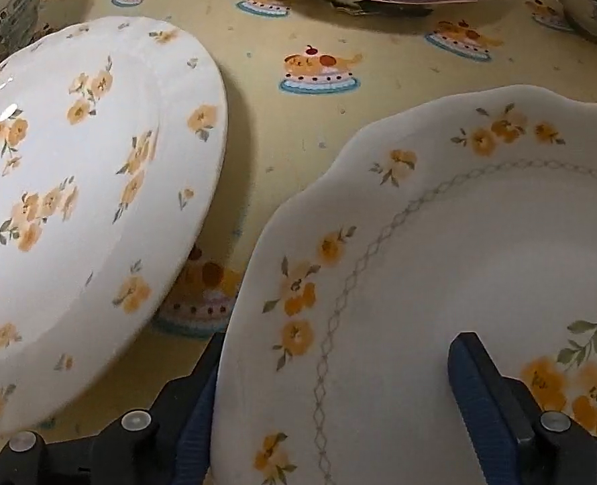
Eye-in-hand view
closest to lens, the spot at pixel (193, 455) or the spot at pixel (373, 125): The spot at pixel (193, 455)
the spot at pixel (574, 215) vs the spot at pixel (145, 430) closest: The spot at pixel (145, 430)
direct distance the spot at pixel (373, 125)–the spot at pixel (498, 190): 5cm
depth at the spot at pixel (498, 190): 14cm
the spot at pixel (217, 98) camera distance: 14cm
